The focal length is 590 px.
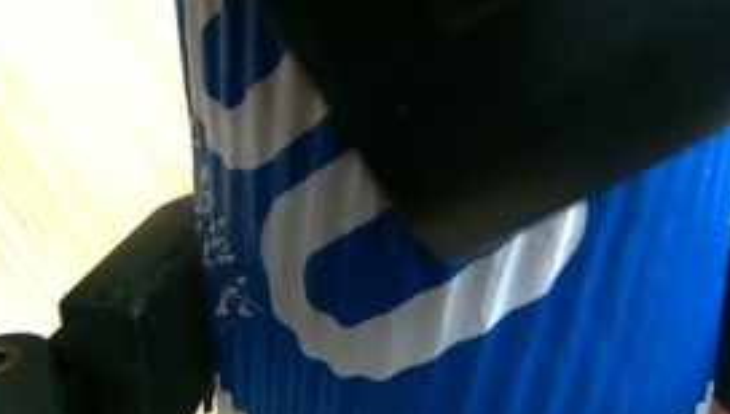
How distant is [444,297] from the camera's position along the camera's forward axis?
5.3 centimetres

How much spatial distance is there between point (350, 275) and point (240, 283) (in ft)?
0.044

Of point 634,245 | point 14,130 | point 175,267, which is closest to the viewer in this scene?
point 634,245

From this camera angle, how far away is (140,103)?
251mm

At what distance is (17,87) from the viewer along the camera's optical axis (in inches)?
8.47

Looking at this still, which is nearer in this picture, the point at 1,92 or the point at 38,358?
the point at 38,358

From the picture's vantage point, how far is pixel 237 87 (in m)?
0.053

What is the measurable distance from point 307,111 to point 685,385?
0.049m

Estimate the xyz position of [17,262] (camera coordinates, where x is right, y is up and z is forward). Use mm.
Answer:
(-96, -15, 167)

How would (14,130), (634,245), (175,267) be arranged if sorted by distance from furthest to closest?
(14,130), (175,267), (634,245)

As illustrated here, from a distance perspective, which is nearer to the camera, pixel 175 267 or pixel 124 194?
pixel 175 267

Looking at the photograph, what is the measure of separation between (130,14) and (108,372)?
0.896 feet

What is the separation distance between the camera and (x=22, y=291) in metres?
0.162

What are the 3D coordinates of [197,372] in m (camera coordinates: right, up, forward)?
(-0.022, -0.022, 0.079)

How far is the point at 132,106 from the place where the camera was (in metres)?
0.247

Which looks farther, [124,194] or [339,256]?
[124,194]

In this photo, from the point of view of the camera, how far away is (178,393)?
2.91 inches

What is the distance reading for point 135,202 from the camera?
209 millimetres

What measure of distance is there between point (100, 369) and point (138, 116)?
7.70 inches

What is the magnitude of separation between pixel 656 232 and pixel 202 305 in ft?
0.184

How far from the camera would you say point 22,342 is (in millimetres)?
67

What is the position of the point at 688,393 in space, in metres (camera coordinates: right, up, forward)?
(0.035, -0.020, 0.062)
